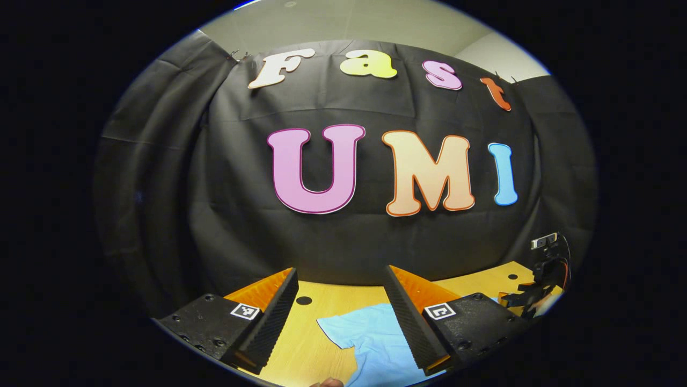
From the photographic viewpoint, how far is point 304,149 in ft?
1.712

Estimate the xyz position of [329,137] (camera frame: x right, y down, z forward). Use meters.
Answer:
(-0.041, -0.208, 0.501)

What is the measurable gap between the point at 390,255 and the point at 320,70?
34.82 inches

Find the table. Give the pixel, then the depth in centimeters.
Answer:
(333, 301), 46.2 centimeters

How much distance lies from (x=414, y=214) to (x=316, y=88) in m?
0.632

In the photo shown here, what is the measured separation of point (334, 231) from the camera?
52.3 cm

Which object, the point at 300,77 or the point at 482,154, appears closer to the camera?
the point at 482,154

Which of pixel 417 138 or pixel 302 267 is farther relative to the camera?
pixel 302 267

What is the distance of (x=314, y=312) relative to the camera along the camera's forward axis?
1.306ft

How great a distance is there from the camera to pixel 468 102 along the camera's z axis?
0.473 meters

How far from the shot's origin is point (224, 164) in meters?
0.541

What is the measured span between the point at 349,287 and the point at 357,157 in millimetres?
509

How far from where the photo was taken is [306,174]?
0.524 meters

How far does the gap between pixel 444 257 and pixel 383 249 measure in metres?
0.236

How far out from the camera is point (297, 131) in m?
0.518

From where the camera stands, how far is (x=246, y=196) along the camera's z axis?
538 mm

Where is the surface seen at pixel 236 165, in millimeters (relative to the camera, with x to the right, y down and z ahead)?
(-393, -134, 539)
